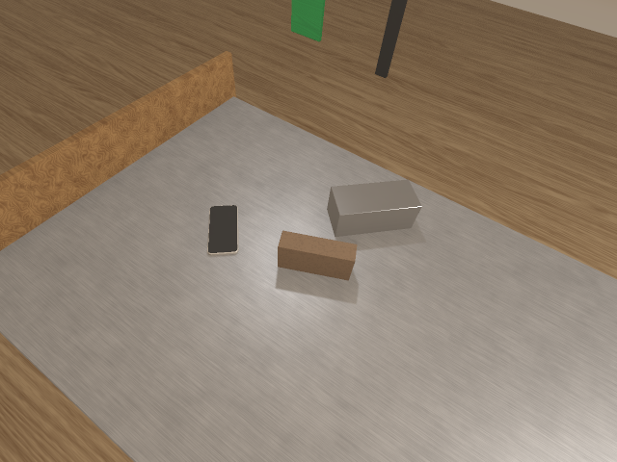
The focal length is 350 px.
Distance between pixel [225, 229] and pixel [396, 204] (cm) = 40.9
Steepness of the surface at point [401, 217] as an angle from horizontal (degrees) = 90
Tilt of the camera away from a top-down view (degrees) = 37
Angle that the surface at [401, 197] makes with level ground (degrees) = 0
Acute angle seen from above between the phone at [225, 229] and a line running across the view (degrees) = 83
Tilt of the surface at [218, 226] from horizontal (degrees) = 0
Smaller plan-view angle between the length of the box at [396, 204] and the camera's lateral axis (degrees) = 11
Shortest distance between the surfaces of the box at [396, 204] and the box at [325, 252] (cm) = 6.9
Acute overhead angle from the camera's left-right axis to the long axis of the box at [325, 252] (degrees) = 10
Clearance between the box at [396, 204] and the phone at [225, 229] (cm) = 22.6
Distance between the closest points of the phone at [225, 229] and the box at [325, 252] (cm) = 9.8
